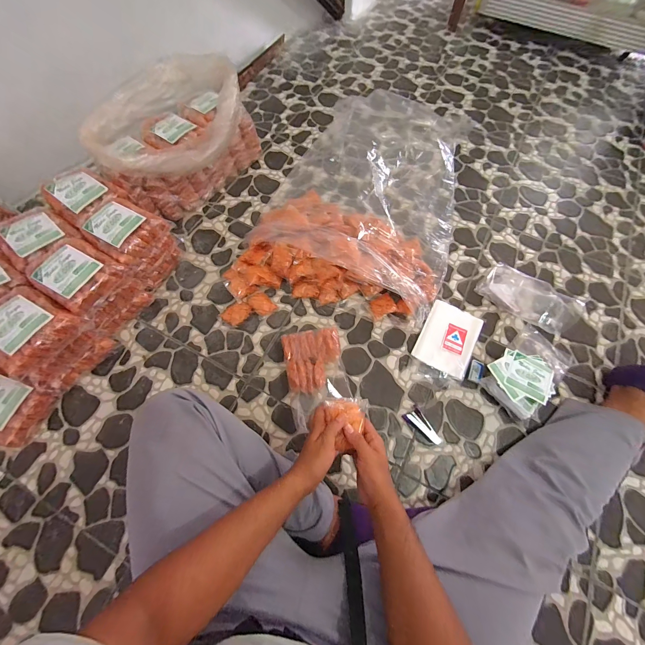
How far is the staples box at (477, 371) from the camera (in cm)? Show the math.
Endpoints: (479, 361), (473, 383)
Physical span: about 5.7 cm
Span in pixels = sqrt((479 - 473)^2 + (383 - 361)^2) = 23 px
Focal length: about 290 px
Distance from the camera = focal length * physical span / span in pixels = 290 * 5.7 / 23 = 71.9 cm
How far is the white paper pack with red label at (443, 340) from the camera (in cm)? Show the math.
Endpoints: (460, 309), (432, 369)
Physical span: about 17.2 cm
Span in pixels = sqrt((460 - 432)^2 + (369 - 309)^2) = 66 px
Distance from the camera = focal length * physical span / span in pixels = 290 * 17.2 / 66 = 75.6 cm
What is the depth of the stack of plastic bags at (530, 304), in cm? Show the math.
Endpoints: (485, 276), (575, 323)
Physical span: about 28.3 cm
Span in pixels = sqrt((575 - 485)^2 + (323 - 276)^2) = 102 px
Distance from the camera = focal length * physical span / span in pixels = 290 * 28.3 / 102 = 80.5 cm
